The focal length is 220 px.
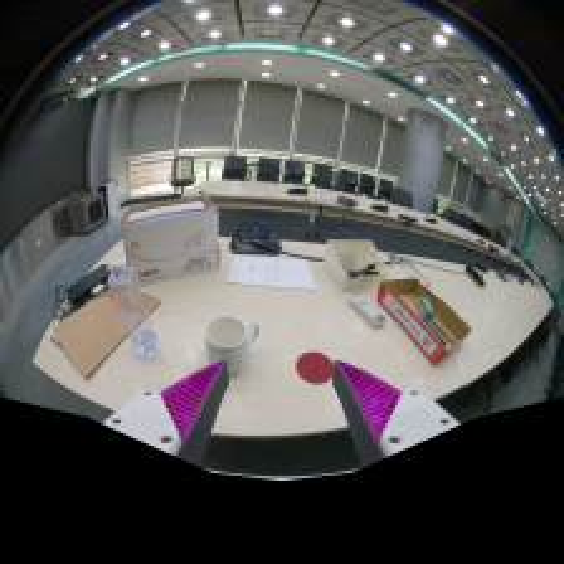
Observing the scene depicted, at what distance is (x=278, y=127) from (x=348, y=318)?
16.718 ft

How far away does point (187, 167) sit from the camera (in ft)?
12.88

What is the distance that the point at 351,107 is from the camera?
13.447 feet

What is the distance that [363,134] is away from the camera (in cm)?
463.2

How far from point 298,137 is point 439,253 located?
401.6 centimetres

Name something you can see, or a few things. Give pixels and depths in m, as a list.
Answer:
- big oval bench [303, 298]: 0.689 m
- white mug [230, 336]: 0.451 m
- laptop [255, 237]: 0.916 m
- white boxy machine [172, 240]: 0.602 m
- small red disc [315, 366]: 0.473 m

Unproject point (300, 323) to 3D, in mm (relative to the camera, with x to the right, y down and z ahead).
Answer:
(47, 116, 590)

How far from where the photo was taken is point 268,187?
2332 millimetres

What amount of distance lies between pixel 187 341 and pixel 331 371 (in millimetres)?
345

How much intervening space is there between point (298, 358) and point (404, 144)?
5.05 metres

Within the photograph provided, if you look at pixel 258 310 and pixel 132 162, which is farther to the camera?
pixel 132 162

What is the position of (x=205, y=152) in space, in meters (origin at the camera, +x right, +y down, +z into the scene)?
(-1.745, -2.866, 4.074)

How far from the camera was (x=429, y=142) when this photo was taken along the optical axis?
9.639ft

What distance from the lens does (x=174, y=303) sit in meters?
0.58

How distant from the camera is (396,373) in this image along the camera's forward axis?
0.47 m

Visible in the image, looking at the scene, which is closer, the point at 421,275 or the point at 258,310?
the point at 258,310

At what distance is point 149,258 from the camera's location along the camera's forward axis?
586 millimetres

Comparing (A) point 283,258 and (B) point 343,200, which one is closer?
(A) point 283,258
